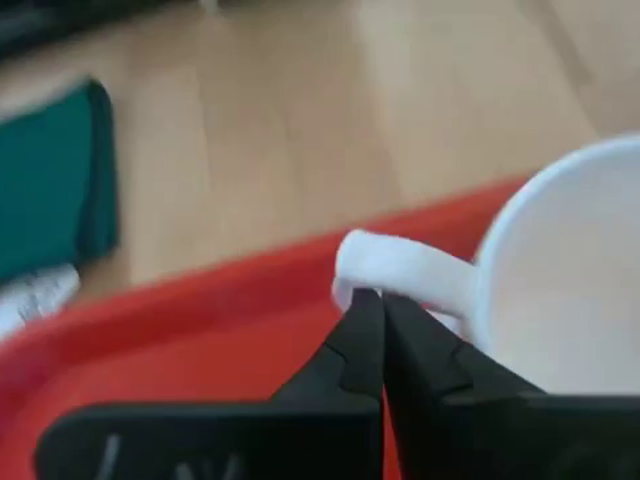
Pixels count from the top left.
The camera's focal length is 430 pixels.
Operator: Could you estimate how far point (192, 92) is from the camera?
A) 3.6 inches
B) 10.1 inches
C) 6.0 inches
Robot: B)
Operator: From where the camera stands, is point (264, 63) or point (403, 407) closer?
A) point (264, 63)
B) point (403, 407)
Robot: B)
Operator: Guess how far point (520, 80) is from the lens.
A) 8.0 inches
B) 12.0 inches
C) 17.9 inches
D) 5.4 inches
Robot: A)
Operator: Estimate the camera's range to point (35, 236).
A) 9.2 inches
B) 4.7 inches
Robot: A)
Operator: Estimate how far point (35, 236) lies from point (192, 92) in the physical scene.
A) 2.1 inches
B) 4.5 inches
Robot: B)
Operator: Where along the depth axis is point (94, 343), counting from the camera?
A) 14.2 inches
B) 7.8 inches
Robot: B)
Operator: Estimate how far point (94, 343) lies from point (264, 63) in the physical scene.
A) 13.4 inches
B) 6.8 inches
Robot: B)
